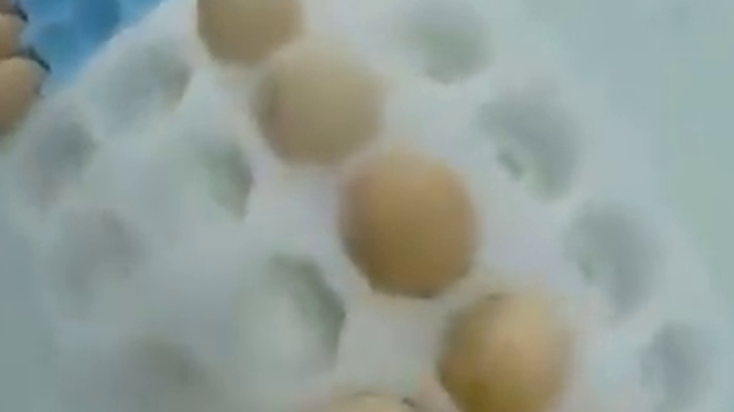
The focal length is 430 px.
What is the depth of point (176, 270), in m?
0.134
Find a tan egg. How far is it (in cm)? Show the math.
Pixel: (410, 231)
Edge pixels: (409, 151), (409, 294)
Size in pixels = 294 - 151 = 143 px
Real size ≈ 4.3 cm
Depth = focal length × real size / size in pixels = 430 × 4.3 / 143 = 12.9 cm
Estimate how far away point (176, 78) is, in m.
0.145
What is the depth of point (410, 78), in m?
0.146
